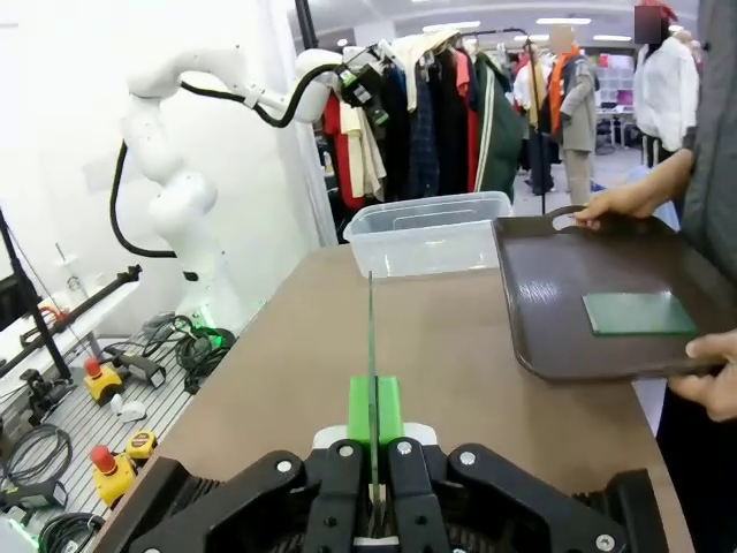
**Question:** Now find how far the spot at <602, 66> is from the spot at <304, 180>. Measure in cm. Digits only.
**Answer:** 733.4

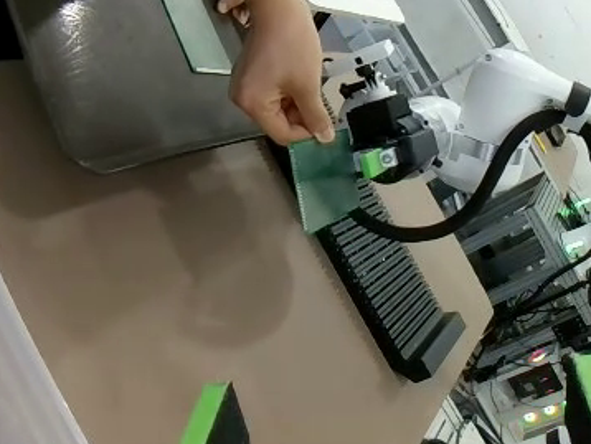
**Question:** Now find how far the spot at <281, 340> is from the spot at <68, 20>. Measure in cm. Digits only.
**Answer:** 40.0

